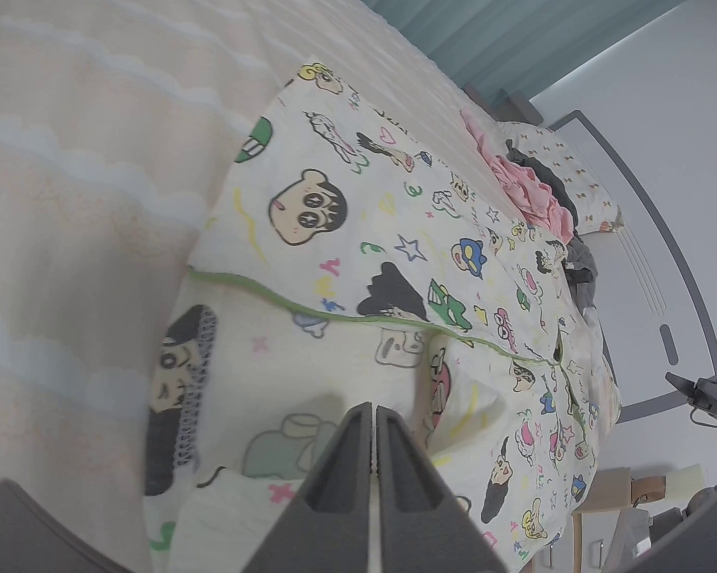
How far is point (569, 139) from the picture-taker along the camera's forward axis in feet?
3.45

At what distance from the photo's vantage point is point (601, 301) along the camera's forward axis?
829 millimetres

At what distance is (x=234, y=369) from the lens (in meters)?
0.09

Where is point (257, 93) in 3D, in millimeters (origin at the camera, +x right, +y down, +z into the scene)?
(-73, -136, 155)

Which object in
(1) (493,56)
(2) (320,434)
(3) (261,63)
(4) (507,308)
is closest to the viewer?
(2) (320,434)

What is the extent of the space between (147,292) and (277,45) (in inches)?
10.31

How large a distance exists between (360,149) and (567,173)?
1.23 meters

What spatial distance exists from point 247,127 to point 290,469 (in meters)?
0.18

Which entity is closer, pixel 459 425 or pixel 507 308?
pixel 459 425

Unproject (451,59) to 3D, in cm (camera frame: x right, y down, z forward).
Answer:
(48.5, -121.5, 108.4)

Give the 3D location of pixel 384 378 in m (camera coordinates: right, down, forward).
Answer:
(0.014, 0.049, 0.137)

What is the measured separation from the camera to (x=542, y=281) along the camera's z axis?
1.223 ft

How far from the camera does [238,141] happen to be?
13.1 centimetres

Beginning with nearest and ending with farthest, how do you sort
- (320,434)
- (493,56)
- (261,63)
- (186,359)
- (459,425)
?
(186,359)
(320,434)
(459,425)
(261,63)
(493,56)

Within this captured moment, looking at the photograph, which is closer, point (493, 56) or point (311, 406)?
point (311, 406)

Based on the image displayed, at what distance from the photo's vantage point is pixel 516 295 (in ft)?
0.96

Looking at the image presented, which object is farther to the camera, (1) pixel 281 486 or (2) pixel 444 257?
(2) pixel 444 257

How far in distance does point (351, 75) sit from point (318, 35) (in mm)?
91

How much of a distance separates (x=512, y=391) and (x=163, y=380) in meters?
0.24

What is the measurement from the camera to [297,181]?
13.8 cm

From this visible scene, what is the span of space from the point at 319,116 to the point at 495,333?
240 mm

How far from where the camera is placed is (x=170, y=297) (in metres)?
0.09

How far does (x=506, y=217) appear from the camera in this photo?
14.12 inches
